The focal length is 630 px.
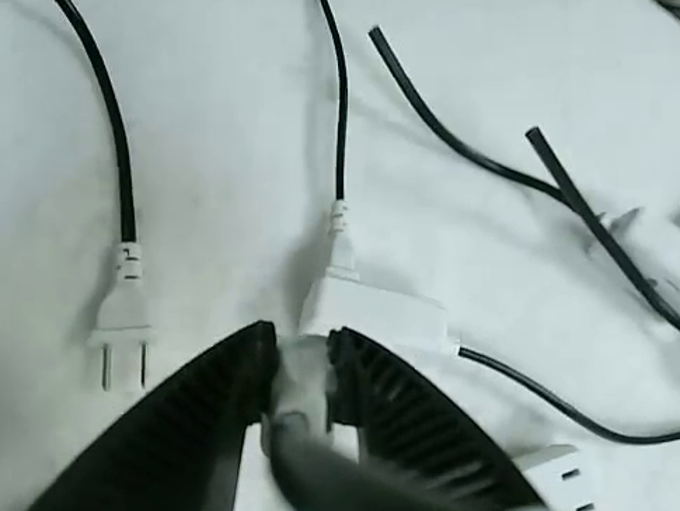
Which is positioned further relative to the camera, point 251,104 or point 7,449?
point 251,104

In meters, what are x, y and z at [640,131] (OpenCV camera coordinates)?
(0.145, -0.060, 0.308)

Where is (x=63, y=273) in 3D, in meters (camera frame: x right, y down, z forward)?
(-0.101, 0.006, 0.232)

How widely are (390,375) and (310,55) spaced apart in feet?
0.674

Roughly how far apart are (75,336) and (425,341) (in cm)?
12.4

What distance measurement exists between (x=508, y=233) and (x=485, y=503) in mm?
201

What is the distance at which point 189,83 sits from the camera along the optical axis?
269 millimetres

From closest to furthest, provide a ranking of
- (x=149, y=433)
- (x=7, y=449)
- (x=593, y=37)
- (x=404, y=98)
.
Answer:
(x=149, y=433) → (x=7, y=449) → (x=404, y=98) → (x=593, y=37)

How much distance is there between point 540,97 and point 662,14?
97 millimetres

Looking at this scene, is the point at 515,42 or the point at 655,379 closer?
the point at 655,379

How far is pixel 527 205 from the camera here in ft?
0.924

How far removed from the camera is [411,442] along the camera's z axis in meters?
0.098

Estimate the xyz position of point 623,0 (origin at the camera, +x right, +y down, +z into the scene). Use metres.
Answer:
(0.149, -0.134, 0.336)

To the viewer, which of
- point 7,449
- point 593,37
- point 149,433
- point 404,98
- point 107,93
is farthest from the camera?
point 593,37

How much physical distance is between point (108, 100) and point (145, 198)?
4.2 centimetres

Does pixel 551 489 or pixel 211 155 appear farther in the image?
pixel 211 155

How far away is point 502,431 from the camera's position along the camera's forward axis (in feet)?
0.803

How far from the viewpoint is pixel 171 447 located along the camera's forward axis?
95mm

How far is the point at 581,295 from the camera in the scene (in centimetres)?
27.2

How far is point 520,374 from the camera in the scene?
9.59 inches

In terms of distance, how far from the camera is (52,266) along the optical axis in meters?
0.232

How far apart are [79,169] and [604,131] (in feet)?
0.776

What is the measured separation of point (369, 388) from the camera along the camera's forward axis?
11.3 cm
